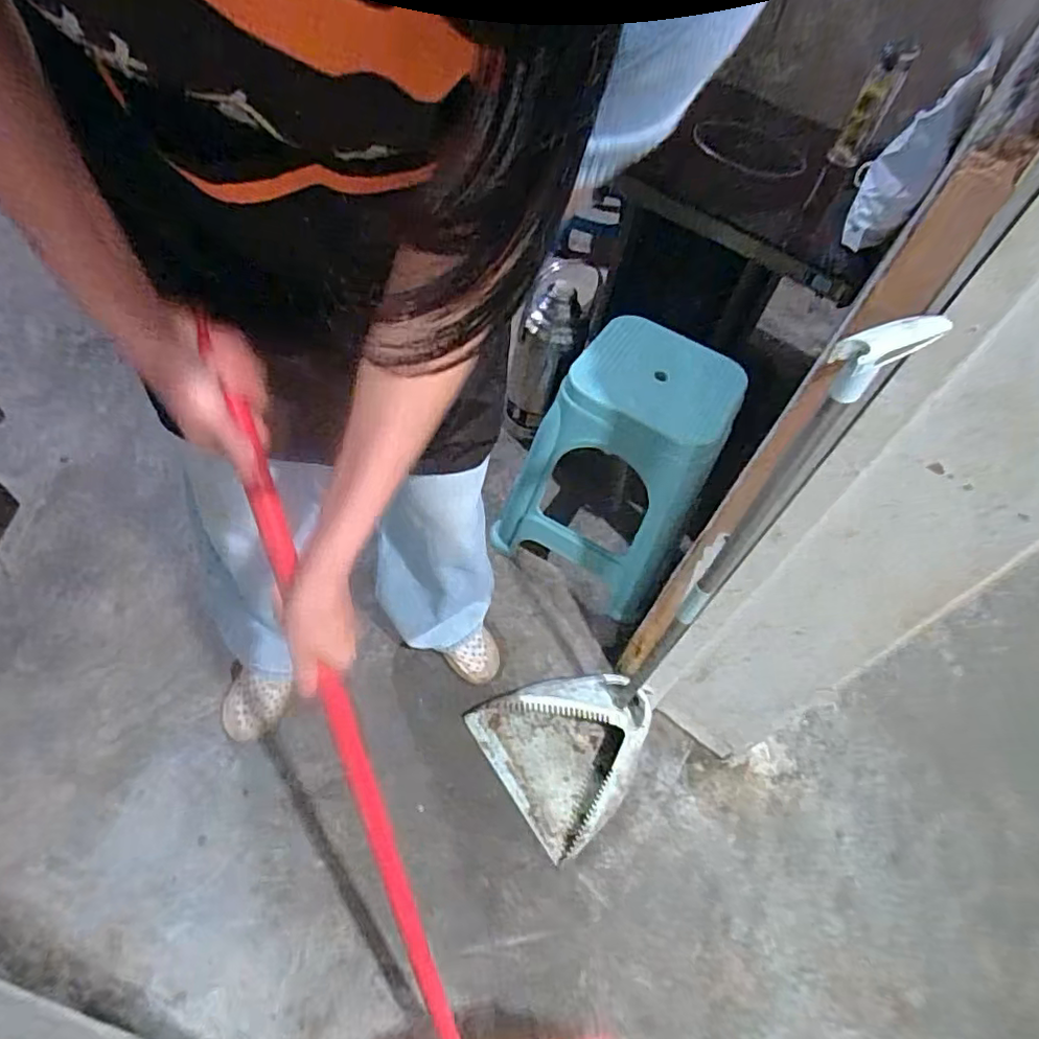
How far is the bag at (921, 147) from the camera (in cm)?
100.3
